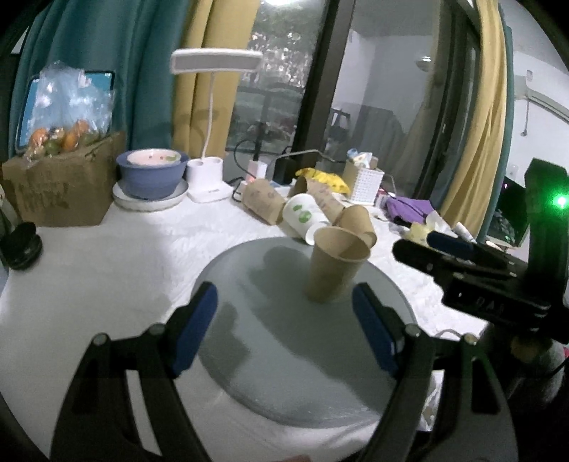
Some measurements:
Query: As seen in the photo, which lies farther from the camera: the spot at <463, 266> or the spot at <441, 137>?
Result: spot at <441, 137>
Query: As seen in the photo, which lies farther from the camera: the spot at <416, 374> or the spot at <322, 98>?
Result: spot at <322, 98>
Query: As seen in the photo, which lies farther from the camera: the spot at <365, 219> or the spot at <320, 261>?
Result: spot at <365, 219>
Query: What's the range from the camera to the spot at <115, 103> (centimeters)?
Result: 33.1
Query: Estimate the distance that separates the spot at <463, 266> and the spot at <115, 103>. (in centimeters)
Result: 64.2
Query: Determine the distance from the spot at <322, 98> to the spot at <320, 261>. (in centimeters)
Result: 55.3
